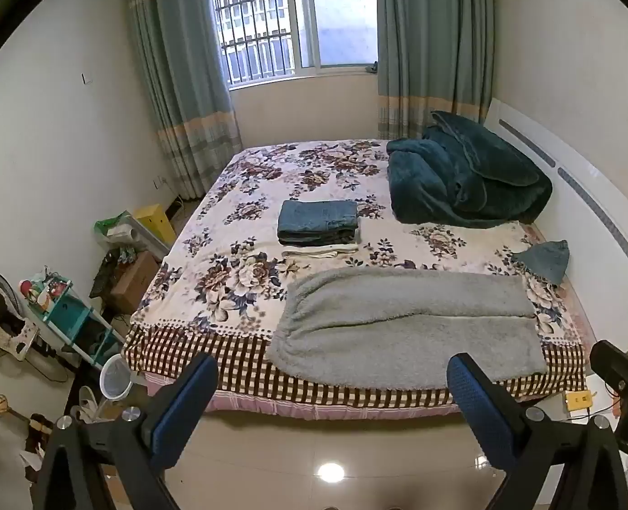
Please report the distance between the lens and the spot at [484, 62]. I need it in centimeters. 133.5cm
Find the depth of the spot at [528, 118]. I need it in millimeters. 1086mm
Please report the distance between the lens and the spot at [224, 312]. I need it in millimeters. 912mm
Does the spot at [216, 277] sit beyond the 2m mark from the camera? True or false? false
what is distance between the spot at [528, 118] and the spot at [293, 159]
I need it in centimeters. 152.5cm
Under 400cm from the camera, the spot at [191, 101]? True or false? true
